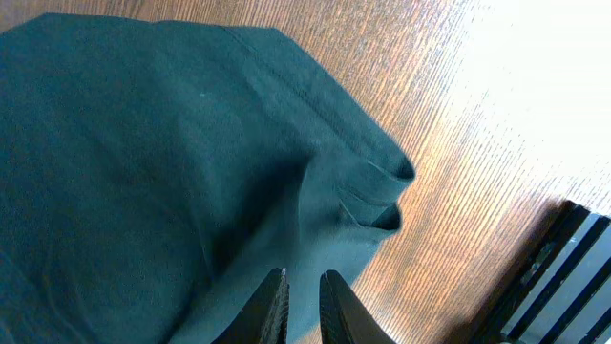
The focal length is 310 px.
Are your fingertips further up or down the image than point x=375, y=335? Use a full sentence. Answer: The fingertips are further up in the image.
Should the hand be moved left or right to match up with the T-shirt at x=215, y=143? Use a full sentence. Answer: With respect to the fingers, the T-shirt is located on the left.
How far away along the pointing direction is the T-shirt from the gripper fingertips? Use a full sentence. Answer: In the pointing direction, the distance still to close between the jaws and the T-shirt is 15.7 cm.
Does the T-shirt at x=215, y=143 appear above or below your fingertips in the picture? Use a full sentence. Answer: The T-shirt at x=215, y=143 appears above the fingertips in the picture.
